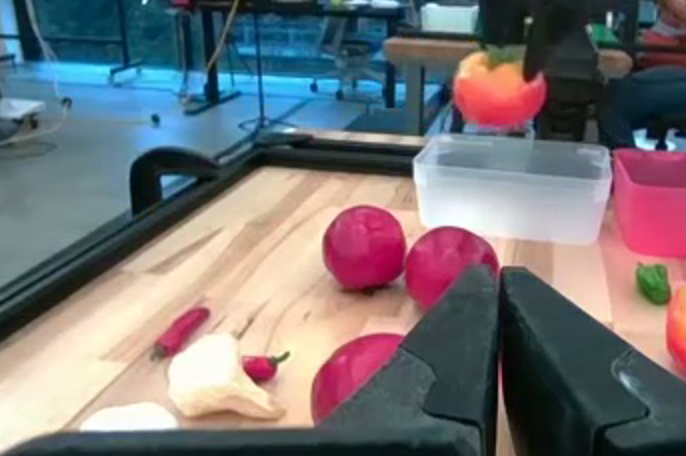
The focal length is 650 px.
Please report the distance between the lens and the pepper @ (259, 363). No need to be exact.

0.39 m

How far the fingers are from the garlic @ (211, 383)? No need to be exact.

0.29 m

Lining up with the pepper @ (259, 363) — what's the left/right and up/down move for the gripper? No need to be exact.

0.12 m left, then 0.18 m down

